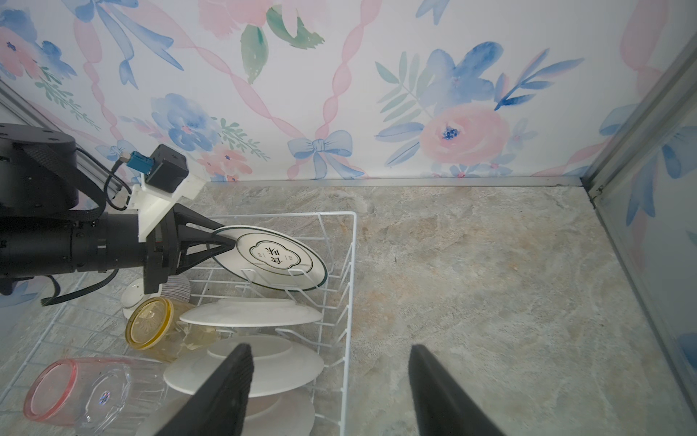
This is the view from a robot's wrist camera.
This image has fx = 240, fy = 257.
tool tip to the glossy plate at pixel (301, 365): 192 mm
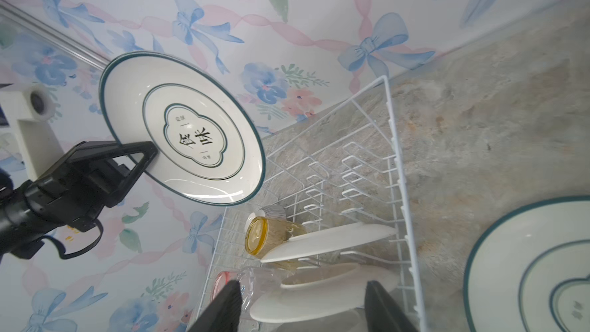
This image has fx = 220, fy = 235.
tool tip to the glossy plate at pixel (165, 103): 220 mm
